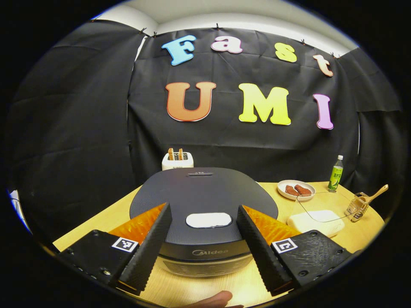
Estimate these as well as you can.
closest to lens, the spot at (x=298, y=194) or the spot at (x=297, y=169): the spot at (x=298, y=194)
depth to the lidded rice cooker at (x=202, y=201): 17.4 centimetres
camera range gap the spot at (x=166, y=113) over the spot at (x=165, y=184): 56.8 centimetres
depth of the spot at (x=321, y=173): 73.7 centimetres
